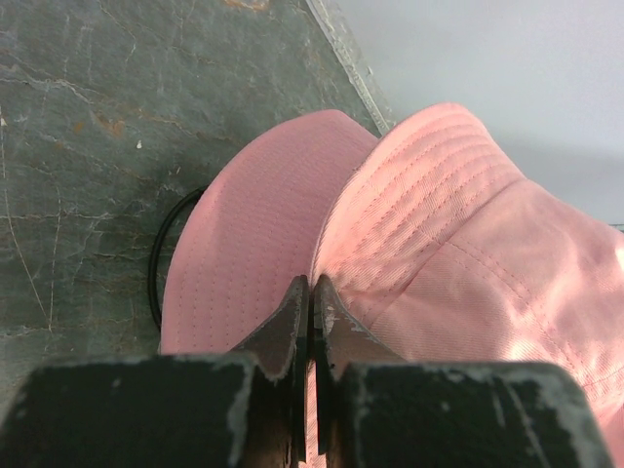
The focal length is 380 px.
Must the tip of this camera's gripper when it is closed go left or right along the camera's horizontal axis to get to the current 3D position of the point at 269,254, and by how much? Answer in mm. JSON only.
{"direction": "left", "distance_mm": 19}

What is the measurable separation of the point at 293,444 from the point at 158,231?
8.78 inches

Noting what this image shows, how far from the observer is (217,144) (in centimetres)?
30.5

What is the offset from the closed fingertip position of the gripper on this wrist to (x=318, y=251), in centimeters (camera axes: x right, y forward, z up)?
(0.3, -1.3, 1.3)

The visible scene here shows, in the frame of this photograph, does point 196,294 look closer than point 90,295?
Yes

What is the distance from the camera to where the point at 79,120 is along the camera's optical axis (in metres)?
0.21

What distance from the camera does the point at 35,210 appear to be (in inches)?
7.64

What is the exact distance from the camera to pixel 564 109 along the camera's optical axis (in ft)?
1.69

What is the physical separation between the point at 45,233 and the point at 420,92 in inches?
19.06

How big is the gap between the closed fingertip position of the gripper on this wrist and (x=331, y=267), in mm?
11

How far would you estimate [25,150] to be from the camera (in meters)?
0.19

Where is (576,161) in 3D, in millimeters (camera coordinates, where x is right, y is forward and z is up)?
(424, 617, 118)

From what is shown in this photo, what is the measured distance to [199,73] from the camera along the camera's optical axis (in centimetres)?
28.9

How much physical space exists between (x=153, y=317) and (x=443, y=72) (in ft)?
1.48

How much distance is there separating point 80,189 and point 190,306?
0.11 m

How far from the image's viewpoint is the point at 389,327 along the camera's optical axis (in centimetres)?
16.4

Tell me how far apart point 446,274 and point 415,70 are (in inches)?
15.94

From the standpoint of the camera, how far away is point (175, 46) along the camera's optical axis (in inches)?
10.58

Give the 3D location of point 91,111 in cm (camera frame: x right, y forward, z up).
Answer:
(-13.1, 21.8, 7.1)

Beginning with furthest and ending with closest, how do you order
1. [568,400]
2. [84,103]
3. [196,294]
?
1. [84,103]
2. [196,294]
3. [568,400]

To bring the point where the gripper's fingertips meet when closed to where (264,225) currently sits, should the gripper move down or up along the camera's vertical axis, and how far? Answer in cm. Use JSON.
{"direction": "up", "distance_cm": 2.3}

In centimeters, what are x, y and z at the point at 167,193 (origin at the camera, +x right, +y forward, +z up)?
(-10.5, 26.4, 2.8)

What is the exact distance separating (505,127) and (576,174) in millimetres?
192

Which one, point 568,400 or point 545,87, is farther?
point 545,87

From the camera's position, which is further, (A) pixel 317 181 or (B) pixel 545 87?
(B) pixel 545 87

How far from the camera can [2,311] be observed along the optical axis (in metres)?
0.18

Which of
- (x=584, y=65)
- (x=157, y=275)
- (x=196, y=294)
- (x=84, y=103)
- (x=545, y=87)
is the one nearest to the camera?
(x=196, y=294)
